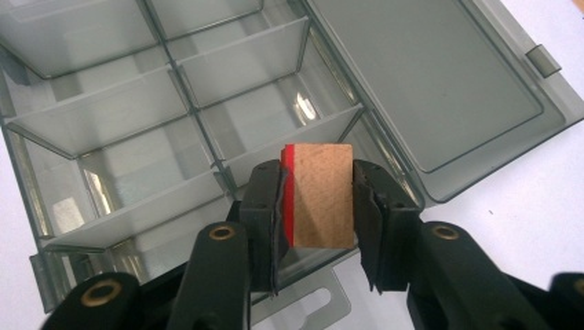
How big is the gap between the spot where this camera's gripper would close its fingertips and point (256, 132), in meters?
0.06

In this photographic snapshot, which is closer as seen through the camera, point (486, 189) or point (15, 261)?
point (15, 261)

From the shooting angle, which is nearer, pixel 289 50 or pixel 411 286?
pixel 411 286

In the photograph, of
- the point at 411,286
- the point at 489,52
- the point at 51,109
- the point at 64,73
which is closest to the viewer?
the point at 411,286

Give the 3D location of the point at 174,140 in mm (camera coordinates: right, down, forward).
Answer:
(-60, -12, 154)

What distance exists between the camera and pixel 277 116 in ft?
0.54

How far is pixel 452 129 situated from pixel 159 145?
0.519 feet

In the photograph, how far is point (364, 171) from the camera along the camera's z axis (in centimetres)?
8.5

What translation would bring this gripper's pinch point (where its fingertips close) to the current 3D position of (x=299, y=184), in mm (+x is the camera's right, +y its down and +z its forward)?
(-7, -1, -27)

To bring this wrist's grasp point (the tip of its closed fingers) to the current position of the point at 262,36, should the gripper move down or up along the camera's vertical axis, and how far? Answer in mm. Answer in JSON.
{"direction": "up", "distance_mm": 62}

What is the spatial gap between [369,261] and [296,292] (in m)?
0.04

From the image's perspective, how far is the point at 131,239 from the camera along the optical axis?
0.450 feet

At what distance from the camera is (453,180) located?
0.15 meters

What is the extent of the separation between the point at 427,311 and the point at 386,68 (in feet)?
0.47

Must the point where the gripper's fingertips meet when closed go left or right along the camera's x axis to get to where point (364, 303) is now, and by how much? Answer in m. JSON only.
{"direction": "right", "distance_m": 0.026}

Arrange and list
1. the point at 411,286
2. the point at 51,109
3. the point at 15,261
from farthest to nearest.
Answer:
the point at 15,261 → the point at 51,109 → the point at 411,286

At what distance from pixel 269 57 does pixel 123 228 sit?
10.0 cm

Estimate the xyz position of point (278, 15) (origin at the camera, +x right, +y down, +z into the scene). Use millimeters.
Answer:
(-8, -91, 182)

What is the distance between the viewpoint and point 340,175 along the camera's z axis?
86mm

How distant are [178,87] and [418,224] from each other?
4.42 inches

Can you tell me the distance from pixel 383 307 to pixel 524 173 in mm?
113

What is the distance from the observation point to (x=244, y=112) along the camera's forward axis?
16.2 centimetres

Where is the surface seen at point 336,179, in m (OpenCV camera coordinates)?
(0.013, 0.004, 0.086)

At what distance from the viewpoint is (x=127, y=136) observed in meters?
0.15

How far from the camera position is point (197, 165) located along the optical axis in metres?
0.15

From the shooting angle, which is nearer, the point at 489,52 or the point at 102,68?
the point at 102,68

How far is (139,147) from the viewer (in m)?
0.15
